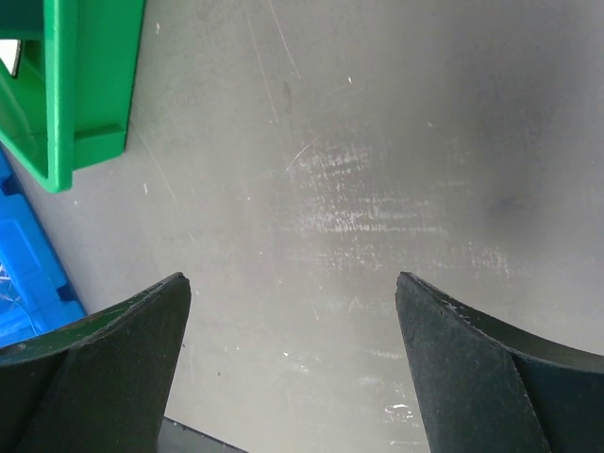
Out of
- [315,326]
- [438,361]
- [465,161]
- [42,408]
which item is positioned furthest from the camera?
[315,326]

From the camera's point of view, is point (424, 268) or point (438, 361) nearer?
point (438, 361)

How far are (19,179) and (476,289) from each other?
1.730ft

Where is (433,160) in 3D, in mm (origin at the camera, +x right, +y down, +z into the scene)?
(59, -31, 166)

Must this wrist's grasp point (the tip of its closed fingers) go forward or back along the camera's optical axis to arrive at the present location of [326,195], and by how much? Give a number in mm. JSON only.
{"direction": "forward", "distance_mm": 56}

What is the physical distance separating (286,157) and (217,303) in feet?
0.50

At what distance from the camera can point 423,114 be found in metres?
0.16

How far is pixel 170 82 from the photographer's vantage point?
0.798ft

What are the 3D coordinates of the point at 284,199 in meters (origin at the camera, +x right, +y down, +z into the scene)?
(-0.010, -0.018, 0.223)

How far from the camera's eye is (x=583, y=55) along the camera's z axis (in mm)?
125

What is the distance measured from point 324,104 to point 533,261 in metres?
0.12

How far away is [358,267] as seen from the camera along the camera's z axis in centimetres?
21.1

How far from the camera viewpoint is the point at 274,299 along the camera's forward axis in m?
0.26

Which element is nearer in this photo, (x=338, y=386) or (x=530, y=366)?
(x=530, y=366)

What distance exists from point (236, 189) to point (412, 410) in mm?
178

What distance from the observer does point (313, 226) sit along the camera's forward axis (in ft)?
0.72

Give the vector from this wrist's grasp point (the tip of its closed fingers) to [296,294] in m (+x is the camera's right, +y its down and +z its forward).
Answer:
(0.000, 0.023, 0.098)

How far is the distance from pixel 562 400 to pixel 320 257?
170 millimetres

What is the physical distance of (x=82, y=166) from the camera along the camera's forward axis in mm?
268

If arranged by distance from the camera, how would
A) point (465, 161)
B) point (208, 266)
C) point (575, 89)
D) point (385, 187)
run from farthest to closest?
1. point (208, 266)
2. point (385, 187)
3. point (465, 161)
4. point (575, 89)

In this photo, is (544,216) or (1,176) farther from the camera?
(1,176)

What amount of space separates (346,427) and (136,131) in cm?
27.2

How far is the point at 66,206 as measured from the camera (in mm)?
407

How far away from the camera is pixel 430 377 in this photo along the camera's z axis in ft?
0.36

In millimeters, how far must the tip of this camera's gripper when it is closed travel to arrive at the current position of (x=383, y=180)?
71

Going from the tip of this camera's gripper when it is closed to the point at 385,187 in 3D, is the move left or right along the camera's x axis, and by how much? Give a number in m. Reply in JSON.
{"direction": "right", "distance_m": 0.045}

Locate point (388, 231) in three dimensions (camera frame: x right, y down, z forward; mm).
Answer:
(45, 1, 191)
